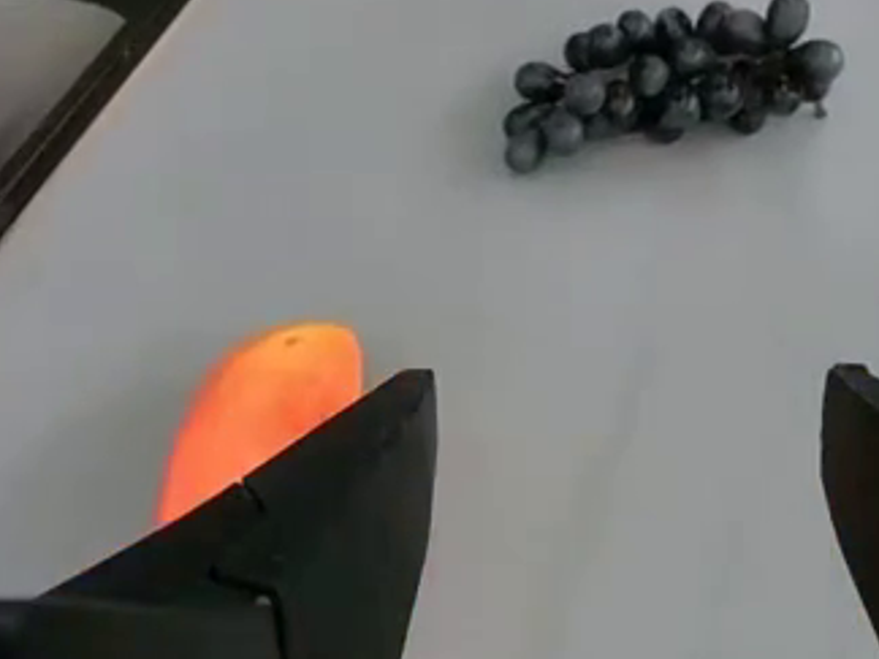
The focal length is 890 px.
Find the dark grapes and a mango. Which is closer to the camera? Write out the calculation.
Dark grapes: pixel (657, 74), depth ≈ 36.5 cm
Mango: pixel (259, 413), depth ≈ 25.5 cm
Depths: 25.5 < 36.5
Closer: mango
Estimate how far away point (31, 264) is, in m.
0.34
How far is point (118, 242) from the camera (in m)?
0.34
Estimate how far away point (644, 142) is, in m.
0.39
